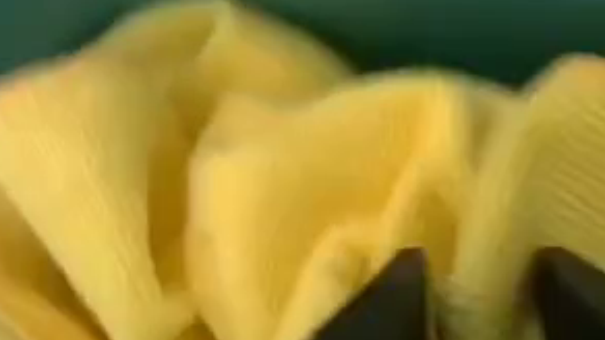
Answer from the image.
[request] What depth does the camera see the spot at (117, 195) at? Answer in a sentence.
[reply] Looking through the camera, the spot at (117, 195) is about 146 millimetres away.
[request] Seen from the camera, which is farther off, the spot at (338, 216) or the spot at (48, 293)? Answer in a sentence.
[reply] Of the pair the spot at (338, 216) and the spot at (48, 293), the one farther out is the spot at (48, 293).
[request] In terms of depth, which comes first from the camera: the spot at (214, 187) or the spot at (396, 21)? Answer in a sentence.
[reply] Comparing how far the spot at (214, 187) and the spot at (396, 21) are from the camera, the nearer is the spot at (214, 187).
[request] Which is nearer to us in this shot, the spot at (38, 309) or the yellow towel seen at (369, 208)? Answer in a sentence.
[reply] Between the yellow towel seen at (369, 208) and the spot at (38, 309), the nearer to the camera turns out to be the yellow towel seen at (369, 208).
